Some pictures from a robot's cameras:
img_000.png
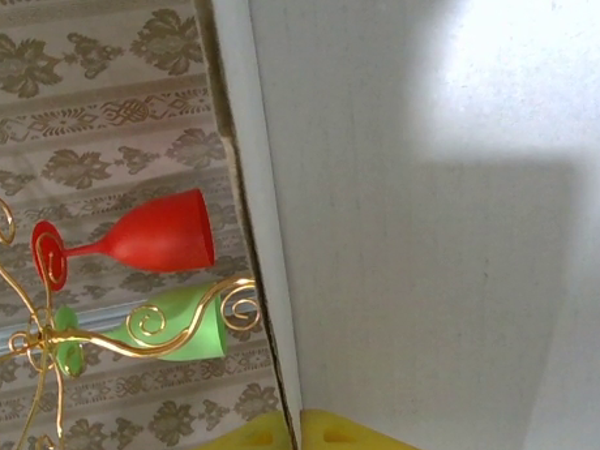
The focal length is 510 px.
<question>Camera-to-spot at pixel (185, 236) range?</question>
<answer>50.7 cm</answer>
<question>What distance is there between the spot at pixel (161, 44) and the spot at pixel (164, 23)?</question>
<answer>2.1 cm</answer>
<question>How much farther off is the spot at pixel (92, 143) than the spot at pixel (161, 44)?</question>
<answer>8.0 cm</answer>
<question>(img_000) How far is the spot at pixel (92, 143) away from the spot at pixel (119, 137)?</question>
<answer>2.9 cm</answer>
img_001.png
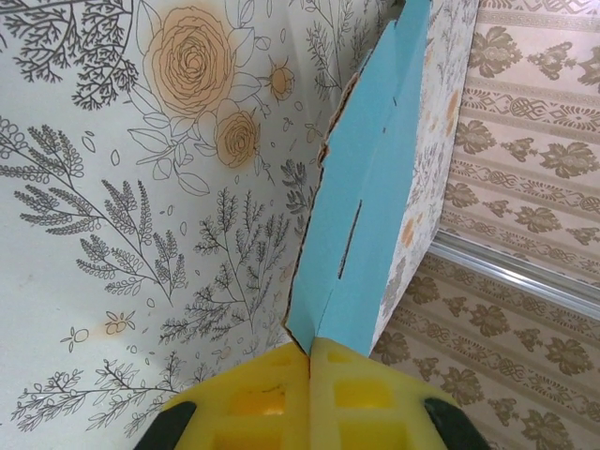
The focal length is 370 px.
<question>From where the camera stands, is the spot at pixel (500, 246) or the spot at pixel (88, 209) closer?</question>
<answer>the spot at pixel (88, 209)</answer>
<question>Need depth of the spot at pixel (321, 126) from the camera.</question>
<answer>23.3 cm</answer>
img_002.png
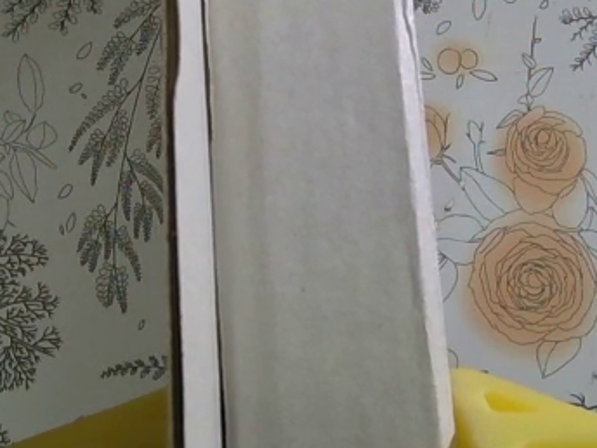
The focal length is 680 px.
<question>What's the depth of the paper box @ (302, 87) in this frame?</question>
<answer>7.7 cm</answer>
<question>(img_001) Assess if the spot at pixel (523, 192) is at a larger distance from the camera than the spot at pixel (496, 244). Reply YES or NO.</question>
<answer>NO</answer>
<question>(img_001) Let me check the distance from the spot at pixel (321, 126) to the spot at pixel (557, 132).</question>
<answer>43.4 cm</answer>
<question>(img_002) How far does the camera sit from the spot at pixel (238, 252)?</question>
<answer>7.5 cm</answer>
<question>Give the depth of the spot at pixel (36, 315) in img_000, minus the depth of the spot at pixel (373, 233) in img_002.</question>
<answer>34.8 cm</answer>
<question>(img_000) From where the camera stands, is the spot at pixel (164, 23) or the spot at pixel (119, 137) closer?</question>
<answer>the spot at pixel (164, 23)</answer>
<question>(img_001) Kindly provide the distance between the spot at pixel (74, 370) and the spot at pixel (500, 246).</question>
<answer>76.4 cm</answer>
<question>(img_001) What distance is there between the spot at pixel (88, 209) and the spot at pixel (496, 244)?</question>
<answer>76.8 cm</answer>
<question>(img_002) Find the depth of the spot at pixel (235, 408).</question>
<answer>7.4 cm</answer>
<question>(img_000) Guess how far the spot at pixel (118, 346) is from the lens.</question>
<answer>44.2 cm</answer>
